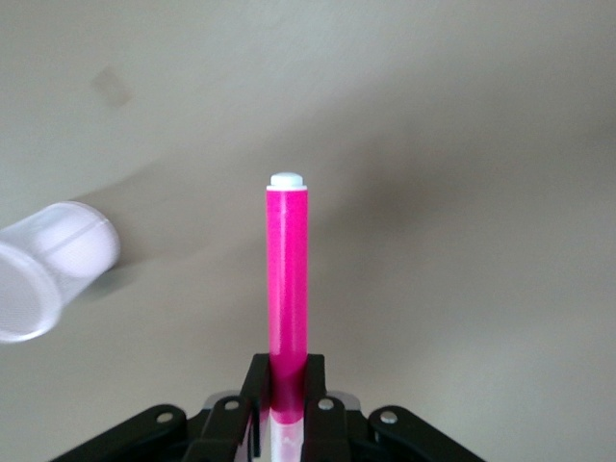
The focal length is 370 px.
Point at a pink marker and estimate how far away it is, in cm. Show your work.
Position in the image: (287, 278)
Edge pixels: (268, 317), (307, 317)
Size in pixels = 307 - 268 = 39 px
Actual size ≈ 1.6 cm
Depth = focal length × actual size / size in pixels = 370 × 1.6 / 39 = 15.2 cm
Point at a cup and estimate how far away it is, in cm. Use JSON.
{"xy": [48, 270], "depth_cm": 28.4}
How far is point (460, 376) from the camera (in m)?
0.421
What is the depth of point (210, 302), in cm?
39.4
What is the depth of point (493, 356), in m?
0.406
